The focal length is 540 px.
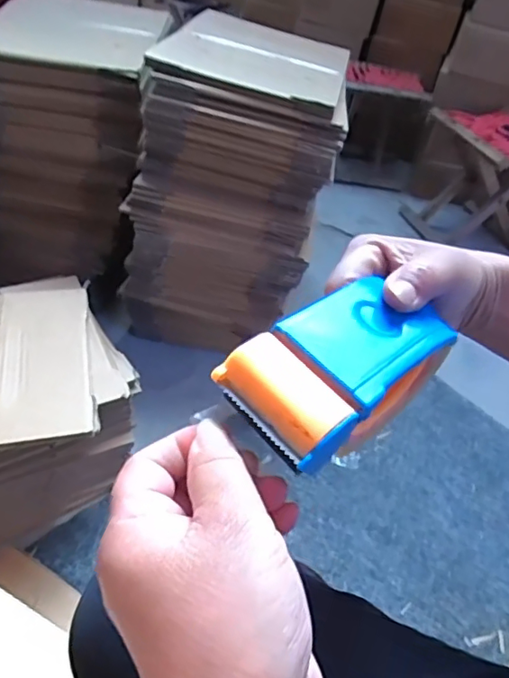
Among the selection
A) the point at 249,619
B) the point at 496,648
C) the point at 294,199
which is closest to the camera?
the point at 249,619

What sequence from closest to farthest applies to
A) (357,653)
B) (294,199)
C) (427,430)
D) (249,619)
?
(249,619)
(357,653)
(294,199)
(427,430)

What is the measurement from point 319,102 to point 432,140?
0.772 meters

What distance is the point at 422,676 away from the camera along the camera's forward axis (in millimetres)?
337

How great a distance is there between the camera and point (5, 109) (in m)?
0.901

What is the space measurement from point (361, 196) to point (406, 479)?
1.053 meters

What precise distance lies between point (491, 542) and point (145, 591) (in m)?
0.774

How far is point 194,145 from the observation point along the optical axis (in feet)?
2.761

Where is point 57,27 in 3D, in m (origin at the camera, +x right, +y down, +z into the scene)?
(-0.392, -0.619, 1.049)

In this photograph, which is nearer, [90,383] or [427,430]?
[90,383]

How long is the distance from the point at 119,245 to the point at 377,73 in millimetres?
1163

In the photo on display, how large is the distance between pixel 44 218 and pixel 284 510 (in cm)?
93.9

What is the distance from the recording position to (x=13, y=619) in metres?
0.443

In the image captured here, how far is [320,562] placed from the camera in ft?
2.492

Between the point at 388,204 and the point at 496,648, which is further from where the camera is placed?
the point at 388,204

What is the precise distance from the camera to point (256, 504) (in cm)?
20.6

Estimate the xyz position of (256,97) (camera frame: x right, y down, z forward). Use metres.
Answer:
(0.003, -0.365, 0.804)

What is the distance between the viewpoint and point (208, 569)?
0.593 ft

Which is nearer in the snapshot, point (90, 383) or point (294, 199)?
point (90, 383)

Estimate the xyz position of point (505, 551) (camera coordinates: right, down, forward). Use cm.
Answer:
(36.8, 31.1, 80.7)

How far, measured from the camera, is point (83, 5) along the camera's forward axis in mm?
1112

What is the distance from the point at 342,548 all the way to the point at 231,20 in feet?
3.146

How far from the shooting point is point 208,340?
1.045 meters
